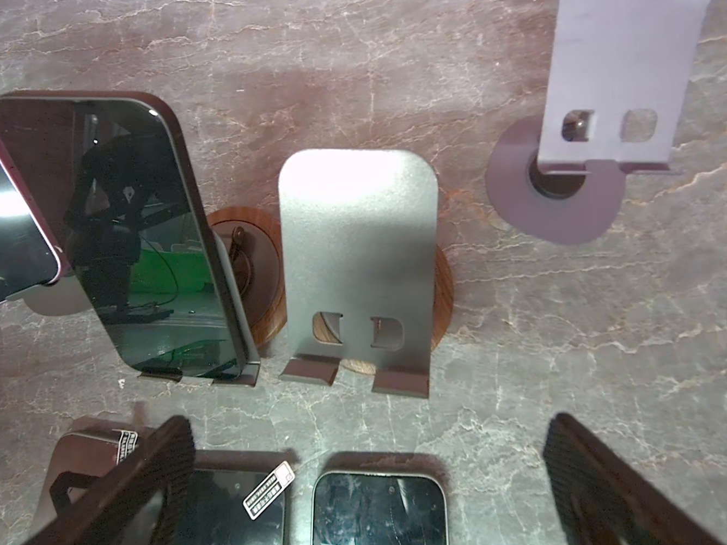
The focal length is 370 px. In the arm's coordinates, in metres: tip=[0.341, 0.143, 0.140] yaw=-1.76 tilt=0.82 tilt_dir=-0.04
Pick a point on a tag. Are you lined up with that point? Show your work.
Tag: at (270, 489)
Spot straight below the gripper: (396, 398)
Gap right in the picture: about -0.069 m
Gap up in the picture: about -0.042 m
Picture right, in the arm's axes = (cos(yaw), sin(yaw)) = (cos(-1.76), sin(-1.76)) = (-0.188, -0.982)
Picture up, in the arm's axes = (-sin(yaw), cos(yaw)) = (0.982, -0.188)
Move = gap right * picture right + gap up * picture up = -0.069 * (-0.188, -0.982) + (-0.042) * (0.982, -0.188) = (-0.028, 0.076) m
Goal = tip + move = (0.341, 0.143) + (-0.028, 0.076) = (0.313, 0.219) m
Length of the move = sqrt((-0.028)^2 + 0.076^2) = 0.081 m
Lined up (within 0.02 m)? 0.081 >= 0.02, so no
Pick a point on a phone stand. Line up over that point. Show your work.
Phone stand: at (629, 19)
Spot straight below the gripper: (396, 398)
Gap right in the picture: about 0.113 m
Gap up in the picture: about 0.147 m
Picture right, in the arm's axes = (cos(yaw), sin(yaw)) = (cos(-1.76), sin(-1.76)) = (-0.188, -0.982)
Picture up, in the arm's axes = (-sin(yaw), cos(yaw)) = (0.982, -0.188)
Move = gap right * picture right + gap up * picture up = 0.113 * (-0.188, -0.982) + 0.147 * (0.982, -0.188) = (0.123, -0.139) m
Goal = tip + move = (0.341, 0.143) + (0.123, -0.139) = (0.464, 0.004) m
Length of the move = sqrt(0.123^2 + (-0.139)^2) = 0.186 m
Lined up before the move (within 0.02 m)? 0.186 >= 0.02, so no
